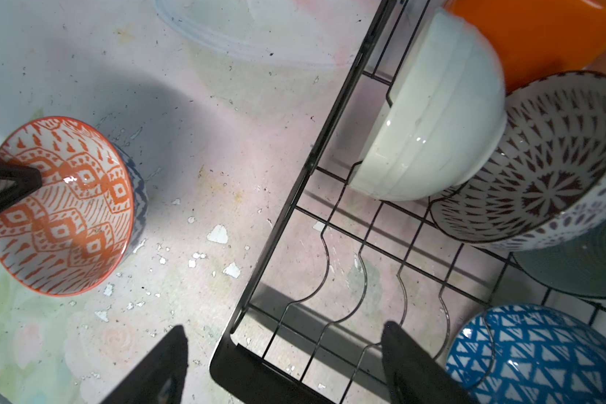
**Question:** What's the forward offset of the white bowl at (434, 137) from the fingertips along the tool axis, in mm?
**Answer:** Close to 68 millimetres.

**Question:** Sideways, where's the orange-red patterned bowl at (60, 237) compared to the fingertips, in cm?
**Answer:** I'd say 18.3 centimetres to the left.

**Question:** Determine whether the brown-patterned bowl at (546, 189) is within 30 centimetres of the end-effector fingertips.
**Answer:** Yes.

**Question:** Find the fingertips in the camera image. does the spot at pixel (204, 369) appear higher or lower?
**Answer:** The spot at pixel (204, 369) is lower in the camera image.

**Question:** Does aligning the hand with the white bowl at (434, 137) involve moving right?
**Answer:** Yes.

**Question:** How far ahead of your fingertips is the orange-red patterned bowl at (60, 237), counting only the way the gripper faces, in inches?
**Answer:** 4.1 inches along the approach axis.

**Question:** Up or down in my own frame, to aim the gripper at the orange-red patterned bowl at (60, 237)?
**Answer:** You'd move down.

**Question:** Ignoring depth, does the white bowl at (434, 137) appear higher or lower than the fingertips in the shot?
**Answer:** The white bowl at (434, 137) is higher in the shot.

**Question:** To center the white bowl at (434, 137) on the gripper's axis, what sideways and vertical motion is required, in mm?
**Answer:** Go 82 millimetres to the right and 54 millimetres up.

